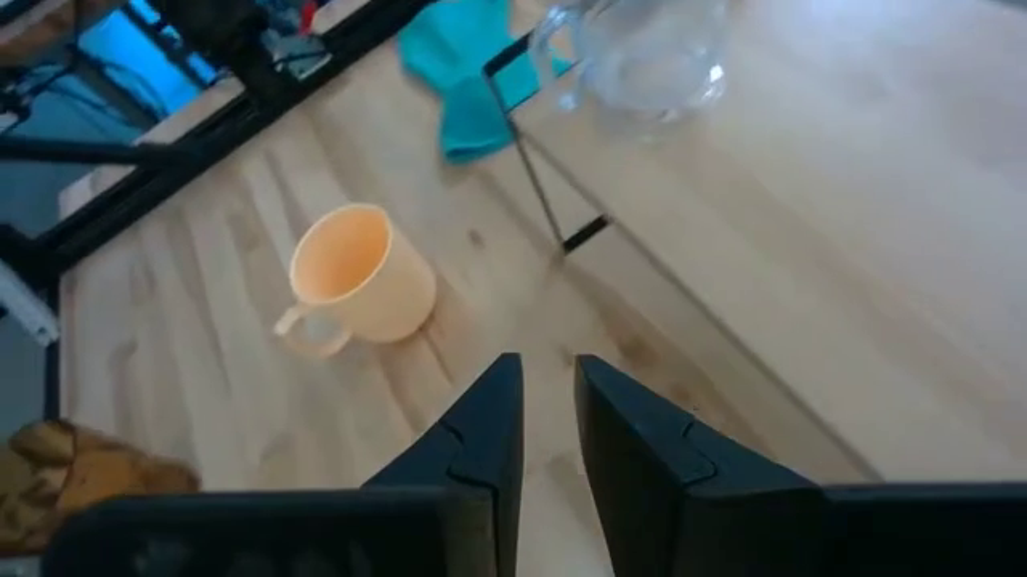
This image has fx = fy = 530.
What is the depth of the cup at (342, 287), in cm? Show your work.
Physical size ≈ 10.2 cm
Opposite edges: (301, 238), (387, 340)
Size in pixels = √((387 − 301)² + (340 − 238)²) = 133 px
Distance from the camera = focal length × physical size ÷ size in pixels = 530 × 10.2 ÷ 133 = 40.6 cm
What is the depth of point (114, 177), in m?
0.715
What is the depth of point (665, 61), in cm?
28.3
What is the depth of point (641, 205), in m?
0.245
